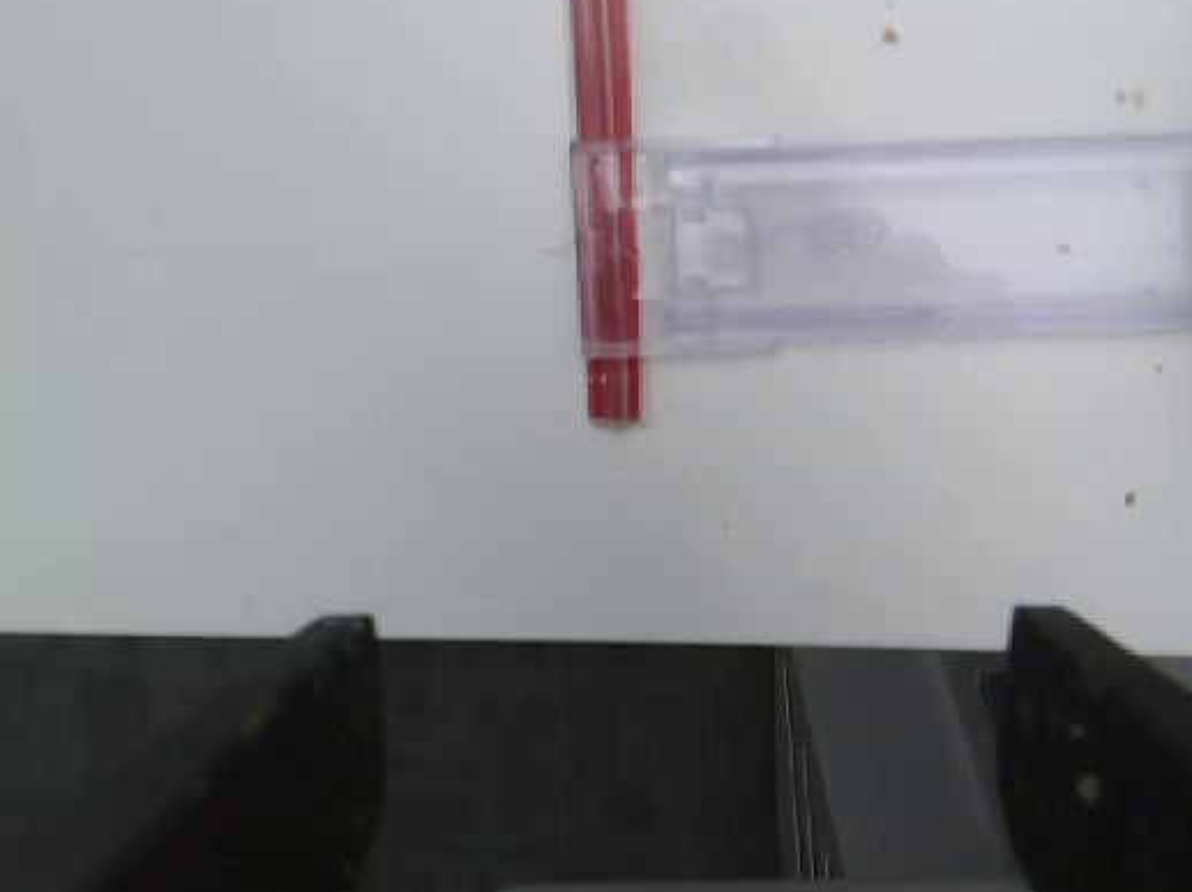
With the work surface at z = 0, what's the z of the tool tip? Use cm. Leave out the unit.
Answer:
10.3
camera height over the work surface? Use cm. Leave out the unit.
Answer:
21.1
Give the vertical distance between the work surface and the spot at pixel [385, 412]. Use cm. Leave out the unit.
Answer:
0.0
